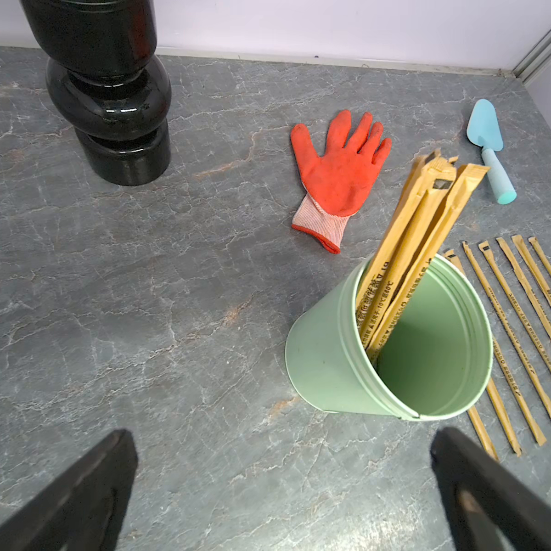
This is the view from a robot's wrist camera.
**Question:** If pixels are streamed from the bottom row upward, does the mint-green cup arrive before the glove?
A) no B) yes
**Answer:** B

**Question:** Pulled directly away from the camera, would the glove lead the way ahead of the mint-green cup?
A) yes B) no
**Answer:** A

